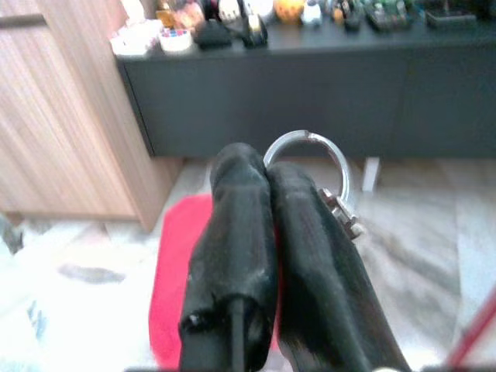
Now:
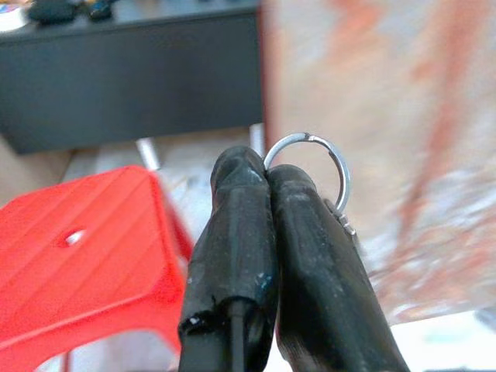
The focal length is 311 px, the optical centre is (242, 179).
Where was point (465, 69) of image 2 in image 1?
out of view
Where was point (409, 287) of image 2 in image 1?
out of view
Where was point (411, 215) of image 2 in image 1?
out of view
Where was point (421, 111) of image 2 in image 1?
out of view
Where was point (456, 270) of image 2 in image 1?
out of view
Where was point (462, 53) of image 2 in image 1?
out of view
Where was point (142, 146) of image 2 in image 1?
hidden
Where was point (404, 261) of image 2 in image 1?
out of view
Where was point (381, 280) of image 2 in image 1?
out of view
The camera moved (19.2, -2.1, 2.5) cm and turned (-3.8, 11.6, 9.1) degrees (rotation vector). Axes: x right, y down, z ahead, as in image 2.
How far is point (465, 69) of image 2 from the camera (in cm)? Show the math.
In image 1: out of view, so can't triangulate
Estimated depth ~ 20.6 cm
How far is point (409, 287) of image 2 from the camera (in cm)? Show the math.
In image 1: out of view, so can't triangulate
Estimated depth ~ 41.6 cm
